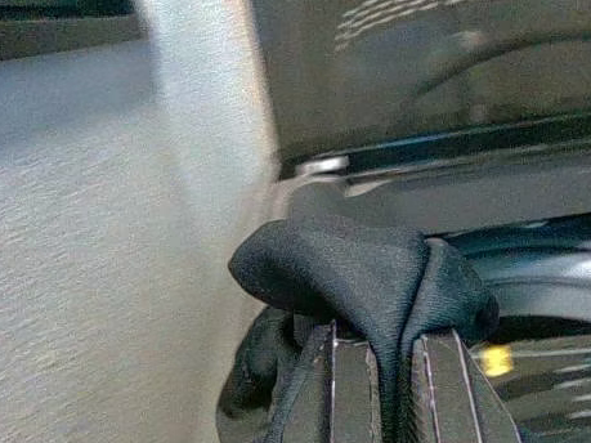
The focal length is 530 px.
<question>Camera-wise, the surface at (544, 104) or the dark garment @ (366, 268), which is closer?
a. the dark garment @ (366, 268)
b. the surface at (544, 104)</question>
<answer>a.</answer>
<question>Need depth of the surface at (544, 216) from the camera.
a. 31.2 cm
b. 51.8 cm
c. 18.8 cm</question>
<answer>b.</answer>
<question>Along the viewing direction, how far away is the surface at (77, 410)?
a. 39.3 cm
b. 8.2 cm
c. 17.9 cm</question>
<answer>a.</answer>
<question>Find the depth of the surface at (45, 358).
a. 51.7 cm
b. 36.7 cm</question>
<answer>b.</answer>
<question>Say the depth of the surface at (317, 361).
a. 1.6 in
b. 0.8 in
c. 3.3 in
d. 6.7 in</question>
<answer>c.</answer>
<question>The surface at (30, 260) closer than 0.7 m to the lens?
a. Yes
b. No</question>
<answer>a.</answer>
